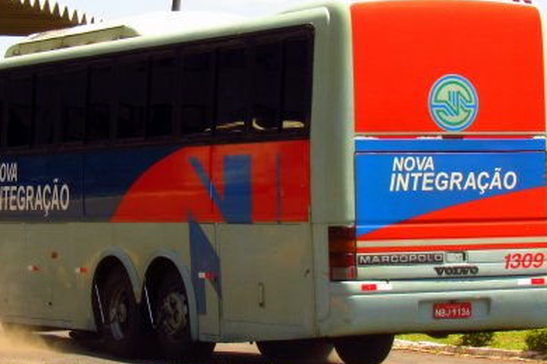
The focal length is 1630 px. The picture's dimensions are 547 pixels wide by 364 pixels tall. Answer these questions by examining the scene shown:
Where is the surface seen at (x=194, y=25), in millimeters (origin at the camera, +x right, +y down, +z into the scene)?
(-875, -1727, 17967)

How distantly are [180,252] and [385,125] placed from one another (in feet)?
10.2

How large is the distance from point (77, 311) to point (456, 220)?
5617 millimetres

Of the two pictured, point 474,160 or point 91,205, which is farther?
point 91,205

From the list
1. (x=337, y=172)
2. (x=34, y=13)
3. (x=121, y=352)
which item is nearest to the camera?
(x=337, y=172)

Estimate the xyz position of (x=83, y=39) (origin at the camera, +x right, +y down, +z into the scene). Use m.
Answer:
(-2.31, -1.73, 19.73)

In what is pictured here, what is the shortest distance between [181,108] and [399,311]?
136 inches

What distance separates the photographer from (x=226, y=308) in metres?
16.9

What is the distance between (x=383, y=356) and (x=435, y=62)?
379cm

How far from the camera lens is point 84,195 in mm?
19116

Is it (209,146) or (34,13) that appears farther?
(34,13)

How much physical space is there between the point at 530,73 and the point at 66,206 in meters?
6.02

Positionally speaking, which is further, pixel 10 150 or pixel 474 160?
pixel 10 150

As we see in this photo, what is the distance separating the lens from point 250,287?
16.6m

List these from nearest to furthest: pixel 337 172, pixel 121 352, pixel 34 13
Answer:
pixel 337 172 → pixel 121 352 → pixel 34 13

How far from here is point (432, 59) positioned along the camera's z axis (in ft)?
52.4

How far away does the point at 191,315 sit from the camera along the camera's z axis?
17.4 metres

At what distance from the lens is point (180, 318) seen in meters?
17.8

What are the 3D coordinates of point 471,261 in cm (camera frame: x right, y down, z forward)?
(195, 78, 1612)

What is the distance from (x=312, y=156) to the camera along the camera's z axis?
51.3 feet

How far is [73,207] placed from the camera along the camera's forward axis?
19359mm

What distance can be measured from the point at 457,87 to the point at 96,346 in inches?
275

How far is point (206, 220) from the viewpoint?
1711 centimetres
